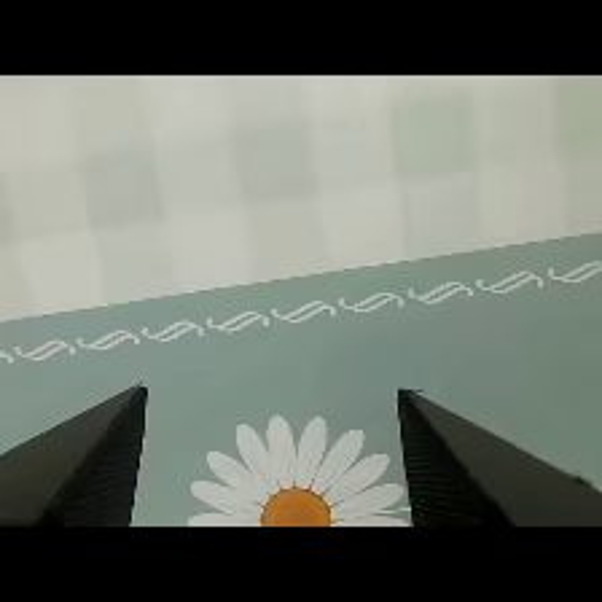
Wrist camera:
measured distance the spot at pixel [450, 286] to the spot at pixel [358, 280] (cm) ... 4.7
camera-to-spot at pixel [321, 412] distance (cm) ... 34.4
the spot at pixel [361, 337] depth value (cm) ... 33.7
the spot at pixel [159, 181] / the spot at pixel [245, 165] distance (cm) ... 4.4
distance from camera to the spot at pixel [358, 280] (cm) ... 33.2
